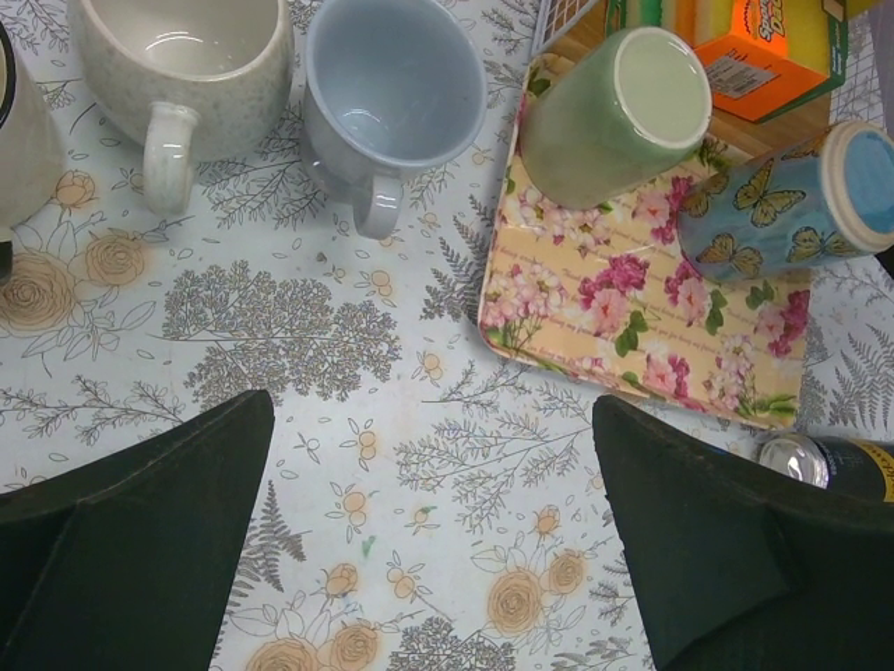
<question>How far is the tray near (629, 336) beyond where the jaws currently end, along the gripper axis? I need it in inches. Digits only.</question>
<answer>6.8</answer>
<question>Give the straight-line distance between the green mug and the tool tip. I need it in inches. Digits only.</question>
<answer>9.0</answer>
<question>Which way must you shift to be aligned with the tray: left or right?</question>
<answer>right</answer>
